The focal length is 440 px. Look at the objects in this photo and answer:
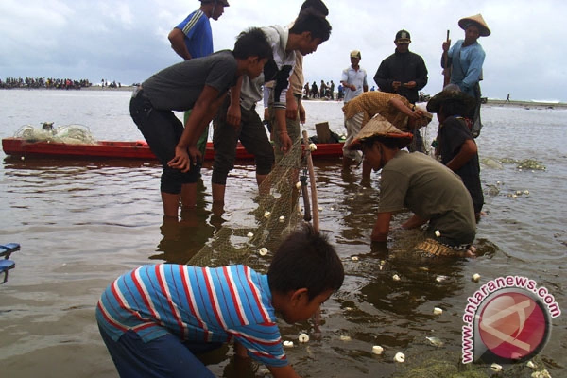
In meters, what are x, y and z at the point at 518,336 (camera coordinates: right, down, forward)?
(1.11, 0.70, 2.11)

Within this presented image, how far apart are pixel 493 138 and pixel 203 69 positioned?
697 inches

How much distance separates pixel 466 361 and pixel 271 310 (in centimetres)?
107

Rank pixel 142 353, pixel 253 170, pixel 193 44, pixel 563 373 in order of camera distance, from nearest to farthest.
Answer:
pixel 142 353 < pixel 563 373 < pixel 193 44 < pixel 253 170

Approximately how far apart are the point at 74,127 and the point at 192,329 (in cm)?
932

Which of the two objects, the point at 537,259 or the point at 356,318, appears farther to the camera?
the point at 537,259

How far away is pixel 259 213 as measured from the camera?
423 cm

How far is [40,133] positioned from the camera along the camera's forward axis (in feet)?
31.6

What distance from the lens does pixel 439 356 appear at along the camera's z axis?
2.50 m

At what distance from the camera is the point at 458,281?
3.71m

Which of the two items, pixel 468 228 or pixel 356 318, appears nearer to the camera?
pixel 356 318

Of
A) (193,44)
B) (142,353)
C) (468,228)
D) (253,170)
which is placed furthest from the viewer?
(253,170)

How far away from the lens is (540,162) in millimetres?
11383

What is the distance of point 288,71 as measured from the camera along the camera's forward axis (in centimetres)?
529

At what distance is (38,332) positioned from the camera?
8.99 ft

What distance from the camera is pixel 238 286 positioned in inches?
80.0

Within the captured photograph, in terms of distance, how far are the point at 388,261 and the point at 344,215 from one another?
160cm

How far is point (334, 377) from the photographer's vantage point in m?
2.45

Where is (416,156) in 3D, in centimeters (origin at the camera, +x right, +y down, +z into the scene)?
(123, -30, 412)

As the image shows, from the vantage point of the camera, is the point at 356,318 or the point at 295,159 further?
the point at 295,159

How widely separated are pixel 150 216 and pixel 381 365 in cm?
365

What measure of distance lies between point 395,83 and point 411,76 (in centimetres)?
36

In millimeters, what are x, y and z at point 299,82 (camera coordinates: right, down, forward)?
(227, -1480, 6195)
